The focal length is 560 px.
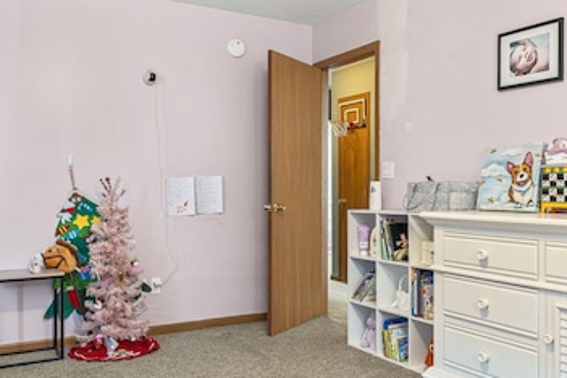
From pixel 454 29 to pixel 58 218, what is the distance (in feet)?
9.44

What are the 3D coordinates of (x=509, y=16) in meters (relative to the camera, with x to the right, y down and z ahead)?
(1.25, -0.95, 3.00)

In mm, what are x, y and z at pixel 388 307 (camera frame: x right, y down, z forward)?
(666, 748, 3484)

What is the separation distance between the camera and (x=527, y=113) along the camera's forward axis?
2897mm

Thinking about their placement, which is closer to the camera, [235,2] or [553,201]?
[553,201]

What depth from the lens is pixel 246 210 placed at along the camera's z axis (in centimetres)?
456

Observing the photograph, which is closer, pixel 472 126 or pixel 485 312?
pixel 485 312

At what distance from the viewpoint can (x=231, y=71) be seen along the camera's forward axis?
4490 millimetres

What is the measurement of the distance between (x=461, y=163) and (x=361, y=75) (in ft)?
8.94

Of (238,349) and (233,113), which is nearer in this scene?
(238,349)

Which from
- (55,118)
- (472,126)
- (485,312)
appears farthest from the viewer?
(55,118)

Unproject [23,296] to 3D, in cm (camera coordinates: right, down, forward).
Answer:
(-173, 72, 380)

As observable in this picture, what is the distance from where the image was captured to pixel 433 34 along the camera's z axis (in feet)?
11.5

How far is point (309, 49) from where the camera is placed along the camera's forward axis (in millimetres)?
4849

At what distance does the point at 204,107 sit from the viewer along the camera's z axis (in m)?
4.38

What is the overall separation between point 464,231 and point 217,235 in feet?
7.44

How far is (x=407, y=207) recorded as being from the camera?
341 centimetres

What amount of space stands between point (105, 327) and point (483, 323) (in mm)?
2328

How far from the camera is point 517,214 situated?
2.71 m

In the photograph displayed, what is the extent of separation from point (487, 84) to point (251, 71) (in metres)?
2.05

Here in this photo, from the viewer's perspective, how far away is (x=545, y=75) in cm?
280

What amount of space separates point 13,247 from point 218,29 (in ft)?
7.18

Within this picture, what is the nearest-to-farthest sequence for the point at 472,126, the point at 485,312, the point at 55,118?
the point at 485,312, the point at 472,126, the point at 55,118
